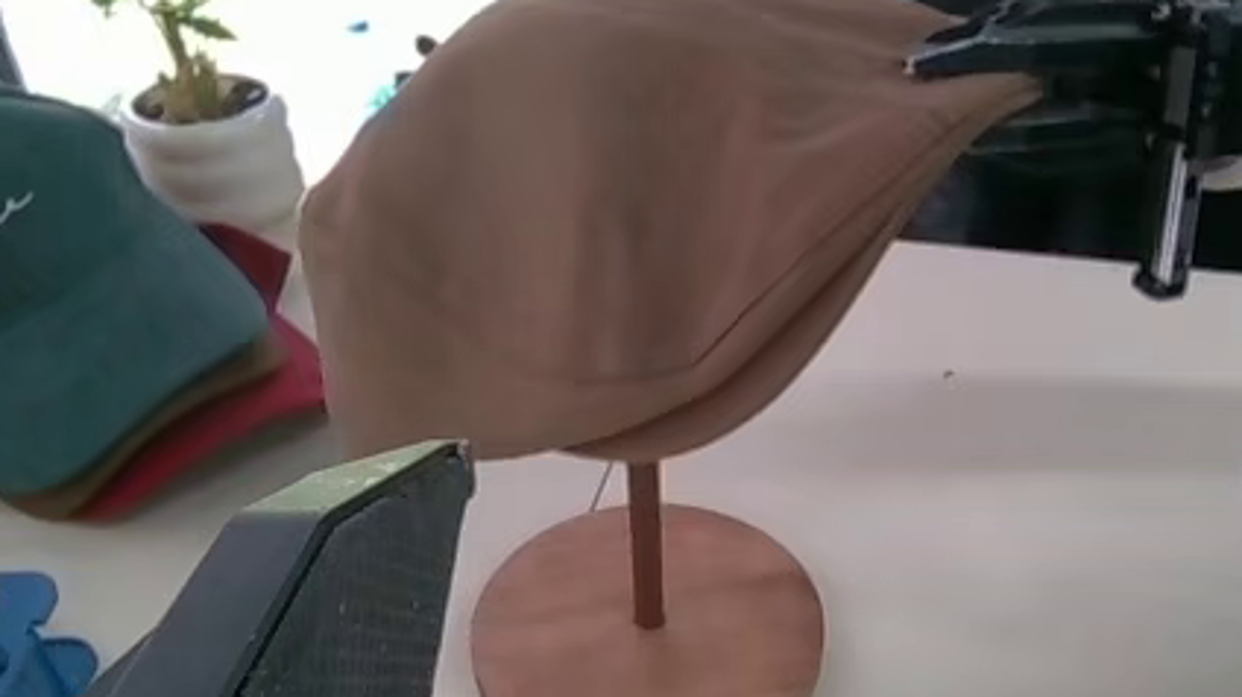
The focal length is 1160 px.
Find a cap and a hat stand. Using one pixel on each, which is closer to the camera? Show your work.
Cap: pixel (631, 185), depth ≈ 30.6 cm
Hat stand: pixel (648, 636), depth ≈ 45.5 cm
Comparison: 30.6 < 45.5
Answer: cap
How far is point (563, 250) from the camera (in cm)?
30.6
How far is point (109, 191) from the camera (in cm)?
56.7
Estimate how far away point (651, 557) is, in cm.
43.6
